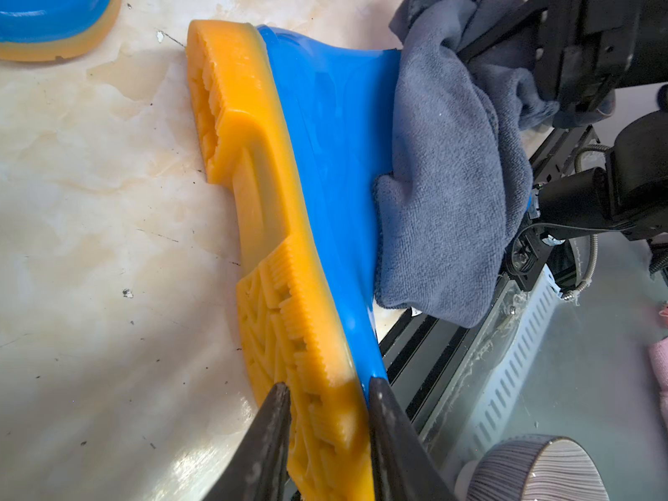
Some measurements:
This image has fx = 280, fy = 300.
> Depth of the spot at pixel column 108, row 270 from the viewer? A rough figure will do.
5 inches
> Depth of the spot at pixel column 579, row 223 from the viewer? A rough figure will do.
11 inches
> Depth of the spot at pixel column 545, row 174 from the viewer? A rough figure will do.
15 inches
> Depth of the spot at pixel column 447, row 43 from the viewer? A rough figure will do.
8 inches
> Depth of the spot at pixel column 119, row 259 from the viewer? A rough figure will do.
5 inches
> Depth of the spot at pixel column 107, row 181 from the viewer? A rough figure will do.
5 inches
